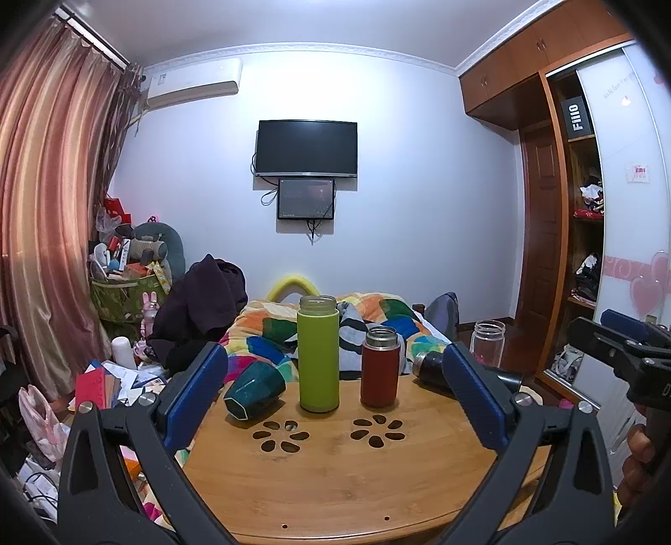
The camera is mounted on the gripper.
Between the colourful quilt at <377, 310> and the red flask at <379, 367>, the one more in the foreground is the red flask.
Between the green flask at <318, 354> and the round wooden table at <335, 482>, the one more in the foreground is the round wooden table.
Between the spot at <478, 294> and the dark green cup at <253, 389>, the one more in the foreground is the dark green cup at <253, 389>.
